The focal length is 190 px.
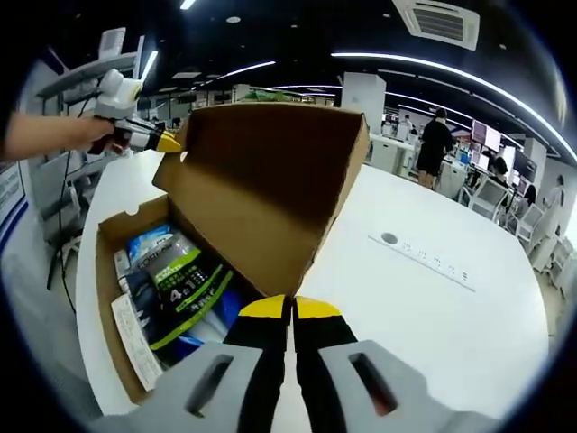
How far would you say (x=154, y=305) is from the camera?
0.487 ft

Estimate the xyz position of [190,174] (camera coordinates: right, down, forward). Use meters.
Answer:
(-0.153, -0.060, 0.263)

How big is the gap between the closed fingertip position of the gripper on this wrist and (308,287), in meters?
0.149

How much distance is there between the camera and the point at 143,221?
269 millimetres

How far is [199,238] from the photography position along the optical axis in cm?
22.1

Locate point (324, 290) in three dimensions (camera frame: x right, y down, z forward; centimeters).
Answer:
(5.1, 11.4, 25.9)

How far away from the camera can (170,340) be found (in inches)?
4.61

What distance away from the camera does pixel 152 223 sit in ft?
0.937

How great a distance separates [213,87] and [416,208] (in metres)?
7.362

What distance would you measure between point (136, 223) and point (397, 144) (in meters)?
3.140

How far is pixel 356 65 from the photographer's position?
12.496 feet

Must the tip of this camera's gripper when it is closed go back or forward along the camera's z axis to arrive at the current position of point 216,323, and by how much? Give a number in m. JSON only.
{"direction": "forward", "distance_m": 0.023}

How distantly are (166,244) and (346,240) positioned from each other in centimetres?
32.7

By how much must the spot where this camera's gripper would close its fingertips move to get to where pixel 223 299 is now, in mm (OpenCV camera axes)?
(-74, 27, 33)

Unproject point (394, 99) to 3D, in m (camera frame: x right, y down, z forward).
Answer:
(3.445, -3.717, 4.702)

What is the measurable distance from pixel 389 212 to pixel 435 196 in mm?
403

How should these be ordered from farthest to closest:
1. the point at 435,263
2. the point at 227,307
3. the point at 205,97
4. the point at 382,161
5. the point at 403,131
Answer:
1. the point at 205,97
2. the point at 403,131
3. the point at 382,161
4. the point at 435,263
5. the point at 227,307

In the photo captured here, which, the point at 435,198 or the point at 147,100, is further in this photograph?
the point at 147,100

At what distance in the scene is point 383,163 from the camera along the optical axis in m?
2.678

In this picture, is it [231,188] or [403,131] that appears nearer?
[231,188]

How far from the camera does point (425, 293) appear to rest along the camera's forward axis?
24.3 cm

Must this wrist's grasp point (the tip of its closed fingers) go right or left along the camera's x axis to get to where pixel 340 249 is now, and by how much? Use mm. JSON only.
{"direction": "right", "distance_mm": 85}

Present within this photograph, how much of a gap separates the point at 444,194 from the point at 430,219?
2.407 m

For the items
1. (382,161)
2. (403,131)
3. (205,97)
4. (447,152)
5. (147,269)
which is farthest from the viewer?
(205,97)

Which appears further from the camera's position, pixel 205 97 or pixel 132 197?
pixel 205 97

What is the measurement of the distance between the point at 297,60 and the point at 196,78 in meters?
3.497

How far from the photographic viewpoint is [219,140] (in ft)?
0.772
